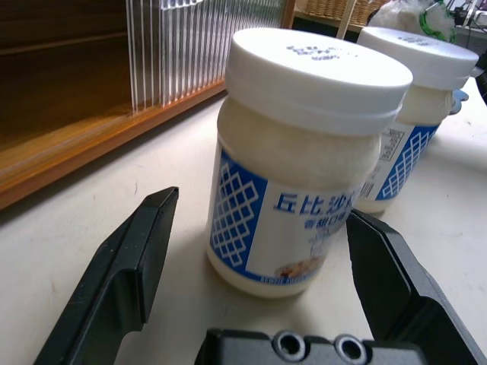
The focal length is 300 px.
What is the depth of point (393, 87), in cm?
7.6
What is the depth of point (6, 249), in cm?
13.4
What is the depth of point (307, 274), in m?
0.119
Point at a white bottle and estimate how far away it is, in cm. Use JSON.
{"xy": [303, 117], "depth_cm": 7.8}
